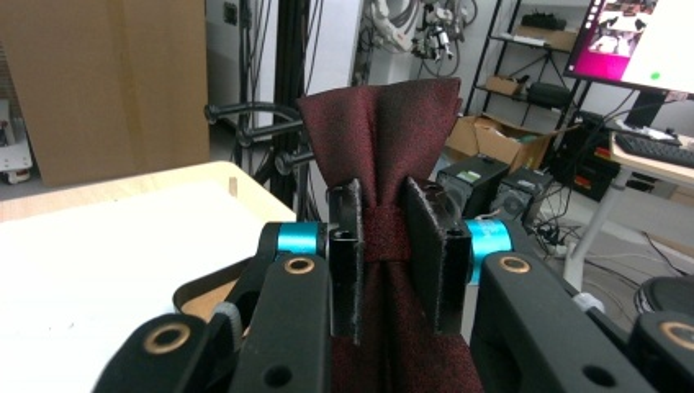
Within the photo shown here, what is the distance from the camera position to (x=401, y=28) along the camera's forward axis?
2.688m

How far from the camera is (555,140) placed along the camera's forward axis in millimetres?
2384

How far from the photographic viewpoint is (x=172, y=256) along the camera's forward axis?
0.390 meters

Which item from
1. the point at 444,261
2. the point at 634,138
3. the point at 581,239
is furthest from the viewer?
the point at 581,239

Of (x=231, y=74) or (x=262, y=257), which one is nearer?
(x=262, y=257)

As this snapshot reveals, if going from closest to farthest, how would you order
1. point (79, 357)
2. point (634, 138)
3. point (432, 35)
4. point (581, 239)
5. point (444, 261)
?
point (444, 261) < point (79, 357) < point (634, 138) < point (581, 239) < point (432, 35)

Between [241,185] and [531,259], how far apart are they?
1.790 feet

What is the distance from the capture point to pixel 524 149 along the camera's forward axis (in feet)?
7.289

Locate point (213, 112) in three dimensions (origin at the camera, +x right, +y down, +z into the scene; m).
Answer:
(-0.093, -0.058, 0.248)

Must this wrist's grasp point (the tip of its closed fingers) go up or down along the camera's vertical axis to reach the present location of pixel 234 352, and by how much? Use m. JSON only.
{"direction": "down", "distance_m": 0.021}

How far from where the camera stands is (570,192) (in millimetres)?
2388

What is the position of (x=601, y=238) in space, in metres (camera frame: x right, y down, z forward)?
(1.390, 0.231, 1.927)

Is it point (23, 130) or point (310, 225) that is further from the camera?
point (23, 130)

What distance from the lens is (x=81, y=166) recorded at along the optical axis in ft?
5.174

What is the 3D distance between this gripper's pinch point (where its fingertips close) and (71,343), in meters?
0.309

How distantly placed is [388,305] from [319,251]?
3.0 cm

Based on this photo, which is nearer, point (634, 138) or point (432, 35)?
point (634, 138)

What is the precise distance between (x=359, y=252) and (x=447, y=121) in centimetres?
5.9

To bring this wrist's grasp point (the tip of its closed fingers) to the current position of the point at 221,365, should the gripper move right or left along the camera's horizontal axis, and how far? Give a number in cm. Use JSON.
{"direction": "left", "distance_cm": 2.9}

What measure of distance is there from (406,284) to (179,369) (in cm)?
6.3

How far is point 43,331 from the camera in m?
0.291

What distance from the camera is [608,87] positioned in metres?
2.348

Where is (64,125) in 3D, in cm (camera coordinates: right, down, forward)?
(-117.9, -29.5, 147.5)

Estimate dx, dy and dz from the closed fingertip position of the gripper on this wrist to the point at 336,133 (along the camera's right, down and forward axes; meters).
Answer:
(-0.012, -0.027, 0.002)

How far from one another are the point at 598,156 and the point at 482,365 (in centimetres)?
272.1

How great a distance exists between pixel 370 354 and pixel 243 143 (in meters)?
0.163

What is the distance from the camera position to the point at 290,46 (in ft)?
3.815
